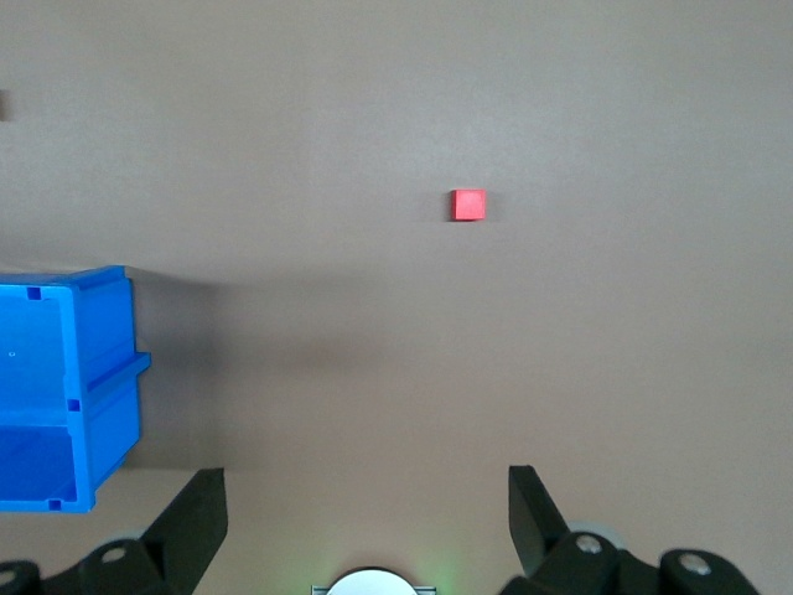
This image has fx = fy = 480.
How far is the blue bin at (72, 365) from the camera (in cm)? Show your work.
Actual span ≈ 25.1 cm
Edge pixels: (74, 274), (74, 511)
Span in the image = 511 - 274 = 237 px
Depth = focal length × actual span / span in the image = 480 × 25.1 / 237 = 50.8 cm
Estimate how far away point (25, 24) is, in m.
0.548
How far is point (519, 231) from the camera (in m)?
0.612
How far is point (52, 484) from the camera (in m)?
0.532
